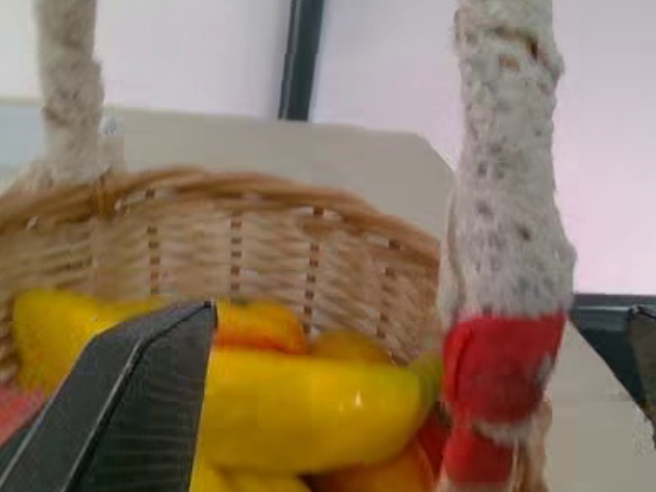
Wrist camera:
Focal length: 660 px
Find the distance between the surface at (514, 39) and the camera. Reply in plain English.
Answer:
Maybe 108 millimetres.
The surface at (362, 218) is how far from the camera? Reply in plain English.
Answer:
276 millimetres, roughly.
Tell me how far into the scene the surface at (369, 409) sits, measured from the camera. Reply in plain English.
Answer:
The depth is 211 millimetres.
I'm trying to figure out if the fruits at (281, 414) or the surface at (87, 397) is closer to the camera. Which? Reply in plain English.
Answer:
Going with the surface at (87, 397).
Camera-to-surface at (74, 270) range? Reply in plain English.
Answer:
Close to 257 millimetres.
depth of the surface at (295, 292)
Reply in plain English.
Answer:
Maybe 293 millimetres.
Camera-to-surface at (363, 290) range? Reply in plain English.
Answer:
284 millimetres, roughly.
